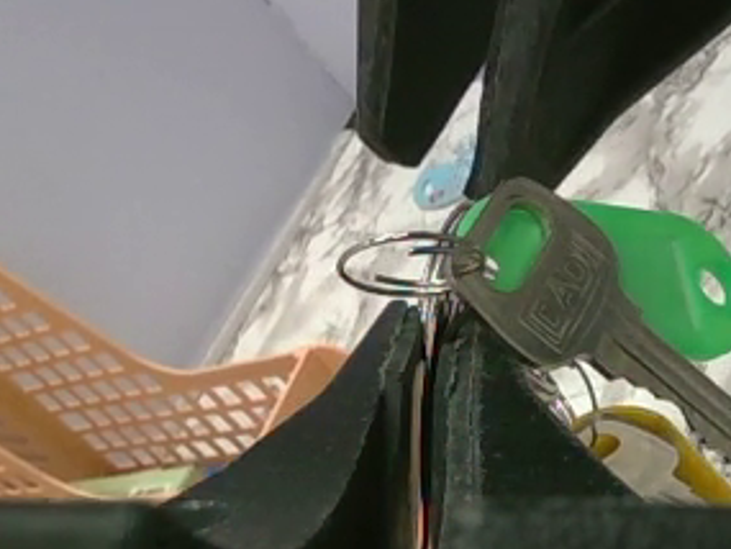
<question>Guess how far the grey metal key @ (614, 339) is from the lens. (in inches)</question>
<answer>4.8 inches</answer>
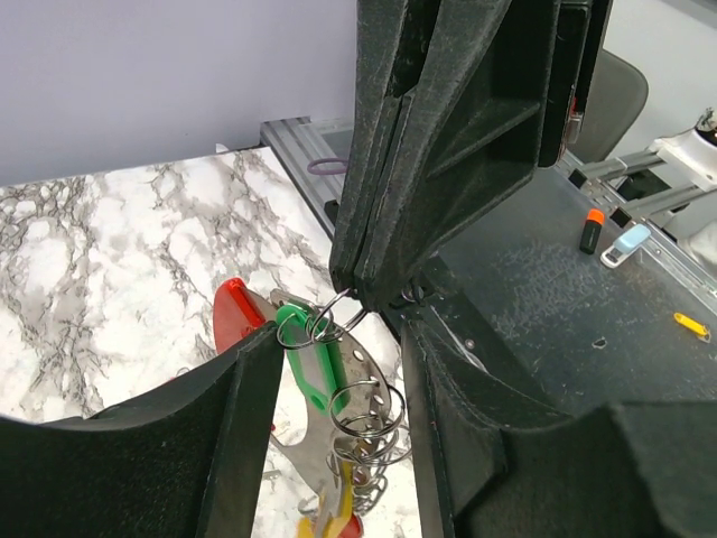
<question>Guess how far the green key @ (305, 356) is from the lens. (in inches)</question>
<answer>6.4 inches</answer>
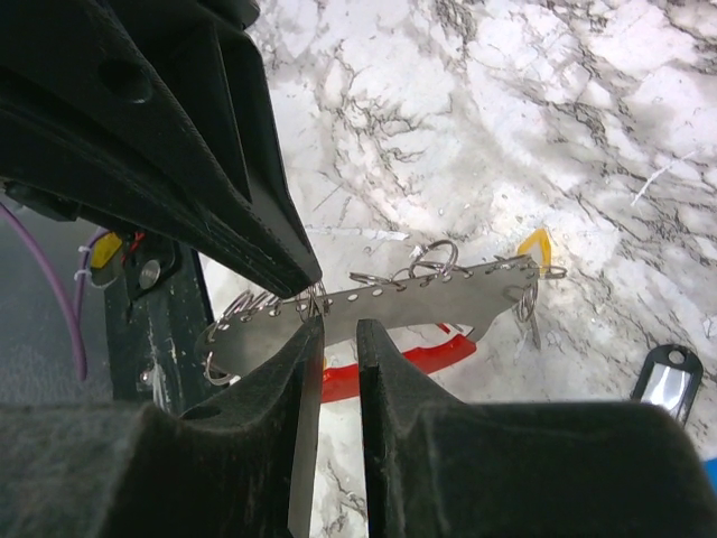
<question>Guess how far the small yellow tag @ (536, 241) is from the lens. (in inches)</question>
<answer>10.0 inches</answer>
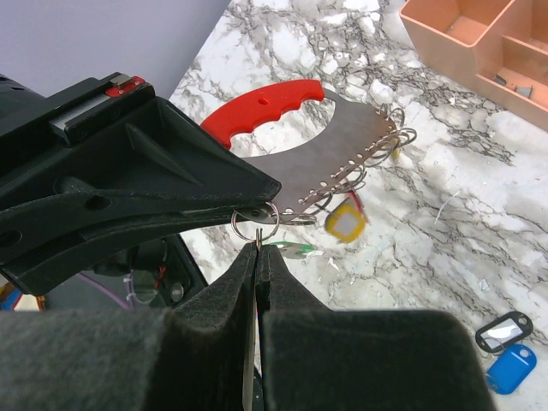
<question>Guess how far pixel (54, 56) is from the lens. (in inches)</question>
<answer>22.3 inches</answer>
